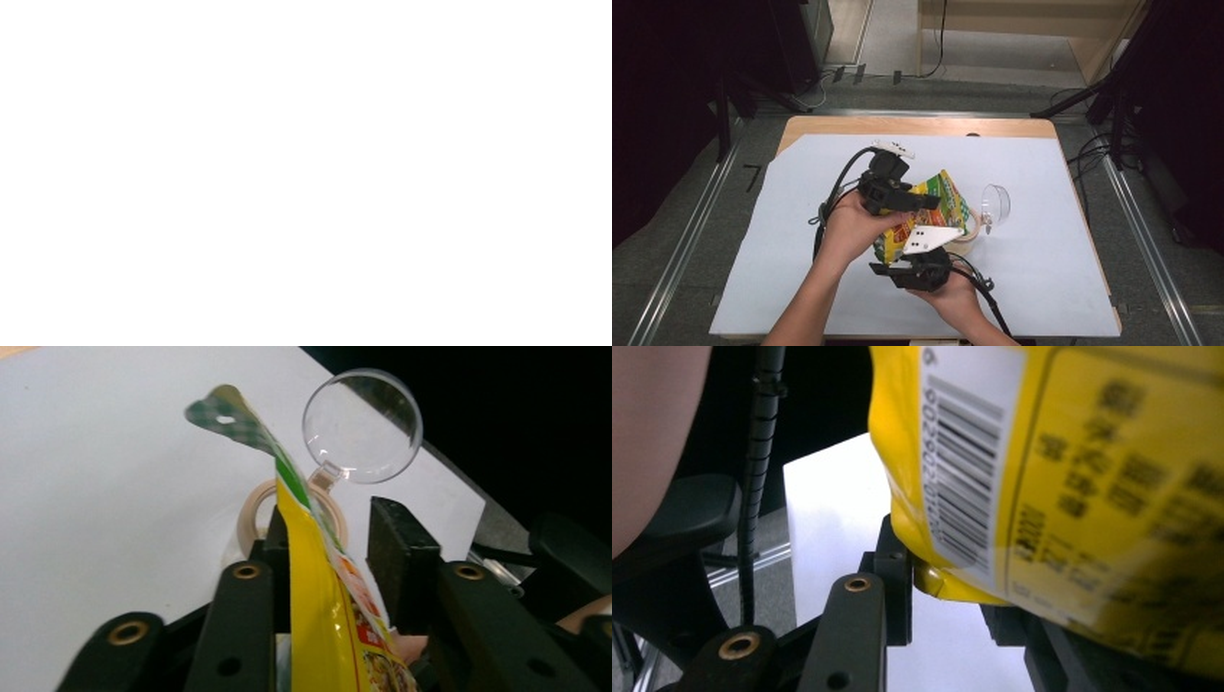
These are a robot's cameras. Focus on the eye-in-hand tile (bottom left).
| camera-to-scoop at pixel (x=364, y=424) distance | 0.207 meters |
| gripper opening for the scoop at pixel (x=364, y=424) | 0.077 meters |
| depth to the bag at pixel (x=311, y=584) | 0.076 meters |
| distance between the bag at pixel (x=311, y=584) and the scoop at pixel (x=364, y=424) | 0.157 meters |
